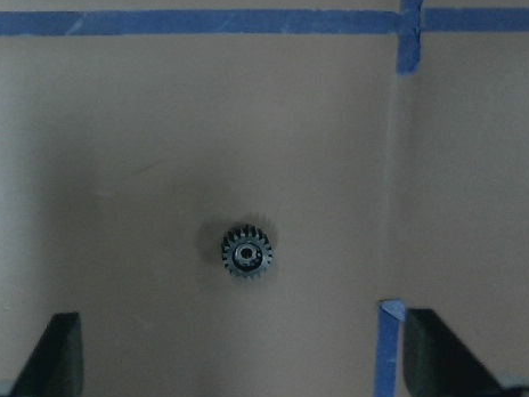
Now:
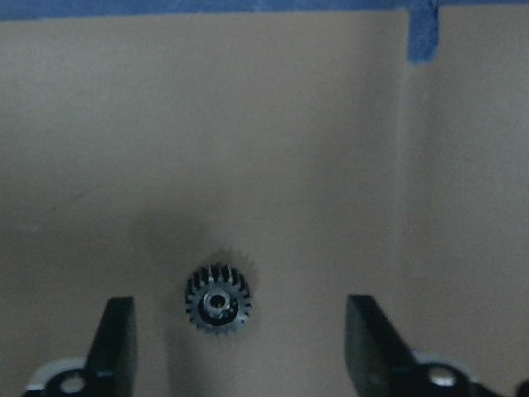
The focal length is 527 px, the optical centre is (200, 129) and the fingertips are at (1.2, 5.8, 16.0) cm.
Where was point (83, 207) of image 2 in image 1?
[147, 178]
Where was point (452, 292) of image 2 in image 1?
[429, 255]
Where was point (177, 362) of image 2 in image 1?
[213, 298]
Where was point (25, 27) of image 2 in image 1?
[109, 41]
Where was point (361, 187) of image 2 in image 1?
[360, 169]
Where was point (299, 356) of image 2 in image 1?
[308, 299]
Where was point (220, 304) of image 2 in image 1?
[248, 255]
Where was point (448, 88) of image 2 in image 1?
[427, 94]
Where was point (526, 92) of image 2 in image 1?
[487, 98]
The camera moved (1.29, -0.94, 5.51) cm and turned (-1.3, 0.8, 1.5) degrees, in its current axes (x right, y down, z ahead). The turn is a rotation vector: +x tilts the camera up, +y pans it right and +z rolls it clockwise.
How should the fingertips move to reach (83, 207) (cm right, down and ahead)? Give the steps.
In image 1: (147, 178)
Lens distortion: small
Without the rotation = (147, 178) rotated by (1.3, -0.8, -1.5) degrees = (141, 167)
Parallax in x = 141 − 83 = 58 px
Pixels from centre = 141 − 200 = -59 px
Depth = (focal length × move right − pixels from centre × move ahead) ÷ parallax = (527 × 1.29 − (-59) × 5.51) ÷ 58 = (679.83 − (-325.09)) ÷ 58 = 1004.92 ÷ 58 = 17.3 cm
Right of the camera = (x − centre x) × depth ÷ focal length = (83 − 200) × 17.3 ÷ 527 = -3.8 cm
Down from the camera = (y − centre y) × depth ÷ focal length = (207 − 129) × 17.3 ÷ 527 = 2.6 cm
From the fingertips = (right, down, depth) − fingertips = (-3.8, 2.6, 17.3) − (1.2, 5.8, 16.0) = (-5.0, -3.2, 1.3) cm
Between the fingers? no
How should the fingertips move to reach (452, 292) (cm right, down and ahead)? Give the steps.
In image 1: (429, 255)
Lens distortion: small
Without the rotation = (429, 255) rotated by (1.3, -0.8, -1.5) degrees = (422, 236)
Parallax in y = 236 − 292 = -56 px
Pixels from centre = 236 − 129 = 107 px
Depth = (focal length × move down − pixels from centre × move ahead) ÷ parallax = (527 × (-0.94) − 107 × 5.51) ÷ (-56) = (-495.38 − 589.57) ÷ (-56) = -1084.95 ÷ (-56) = 19.4 cm
Right of the camera = (x − centre x) × depth ÷ focal length = (452 − 200) × 19.4 ÷ 527 = 9.3 cm
Down from the camera = (y − centre y) × depth ÷ focal length = (292 − 129) × 19.4 ÷ 527 = 6.0 cm
From the fingertips = (right, down, depth) − fingertips = (9.3, 6.0, 19.4) − (1.2, 5.8, 16.0) = (8.1, 0.2, 3.4) cm
Between the fingers? no
